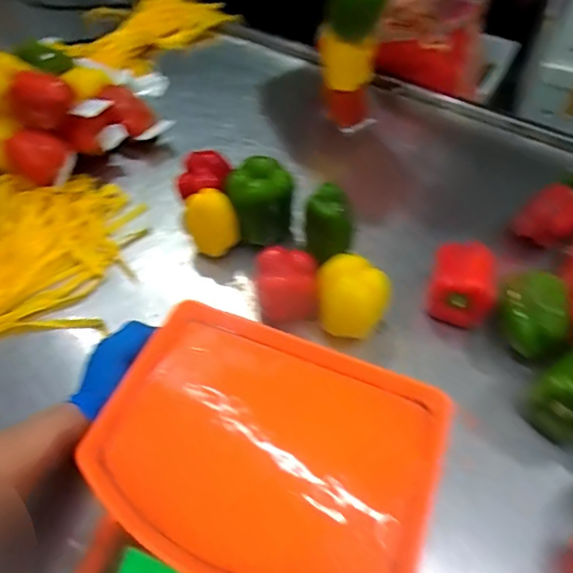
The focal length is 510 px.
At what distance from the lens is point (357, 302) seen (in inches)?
24.81

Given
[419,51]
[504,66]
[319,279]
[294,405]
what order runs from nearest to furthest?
[294,405] < [319,279] < [419,51] < [504,66]

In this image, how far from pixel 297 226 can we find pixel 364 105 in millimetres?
311

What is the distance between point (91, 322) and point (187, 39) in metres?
0.72

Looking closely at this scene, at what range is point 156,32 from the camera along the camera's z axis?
1037mm

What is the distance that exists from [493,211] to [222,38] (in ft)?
2.29

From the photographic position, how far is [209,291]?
26.80 inches

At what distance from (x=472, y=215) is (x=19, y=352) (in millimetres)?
685

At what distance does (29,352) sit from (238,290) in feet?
0.89

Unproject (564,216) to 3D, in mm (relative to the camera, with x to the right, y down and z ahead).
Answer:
(399, -100, 725)

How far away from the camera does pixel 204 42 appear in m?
1.10

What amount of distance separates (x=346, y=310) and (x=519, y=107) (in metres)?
1.71

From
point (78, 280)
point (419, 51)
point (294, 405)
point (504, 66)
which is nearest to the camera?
point (294, 405)

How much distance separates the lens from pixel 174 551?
39.2 cm

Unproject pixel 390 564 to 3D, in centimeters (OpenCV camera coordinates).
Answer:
(8.1, 21.6, 39.2)

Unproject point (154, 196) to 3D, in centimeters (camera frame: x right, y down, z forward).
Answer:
(-20.7, -14.2, 79.6)

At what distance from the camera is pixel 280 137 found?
0.93 m

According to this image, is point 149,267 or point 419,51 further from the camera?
point 419,51

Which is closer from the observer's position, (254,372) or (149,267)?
(254,372)

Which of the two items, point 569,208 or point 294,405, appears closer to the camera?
point 294,405

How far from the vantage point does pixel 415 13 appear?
86.9 cm

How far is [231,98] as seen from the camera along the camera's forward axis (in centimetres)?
91.7

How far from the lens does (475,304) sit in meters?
0.64
